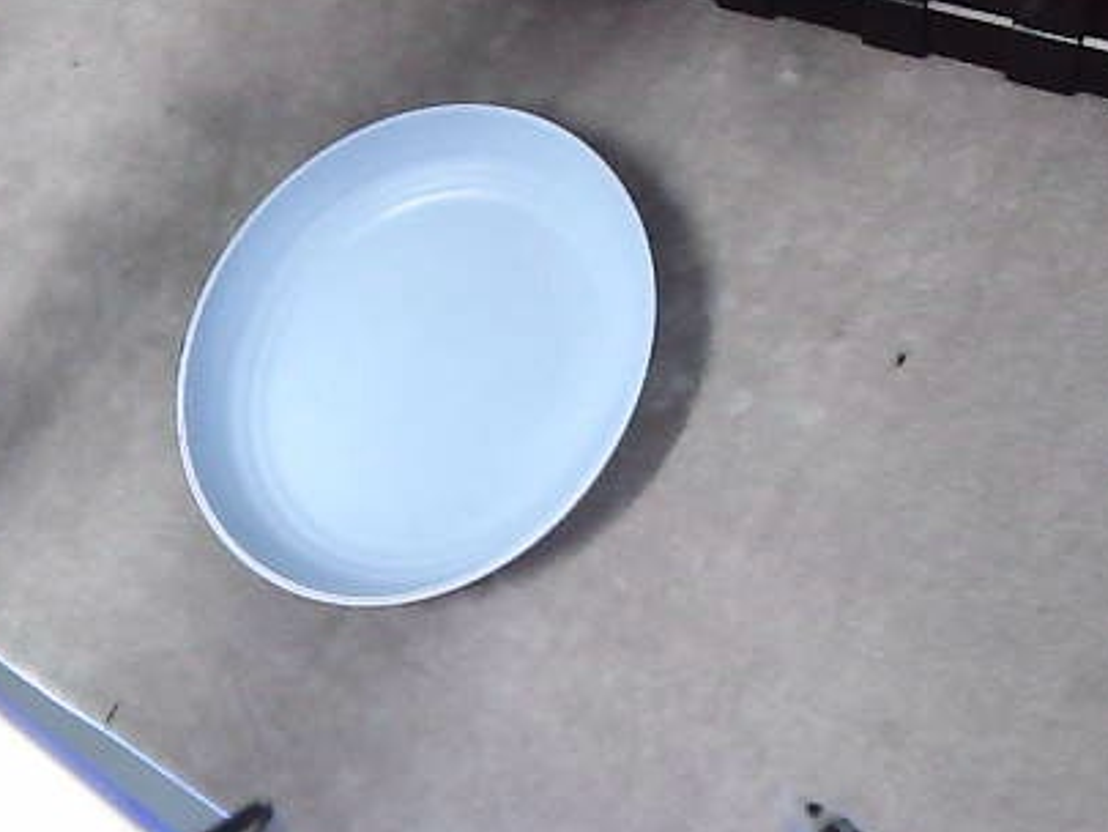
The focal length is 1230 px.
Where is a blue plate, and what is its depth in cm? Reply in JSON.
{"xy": [419, 348], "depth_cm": 48.4}
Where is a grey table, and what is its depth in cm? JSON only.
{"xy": [975, 436], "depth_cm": 39.8}
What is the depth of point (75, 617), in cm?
51.8
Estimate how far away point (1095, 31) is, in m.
0.40
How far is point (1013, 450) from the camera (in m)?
0.39
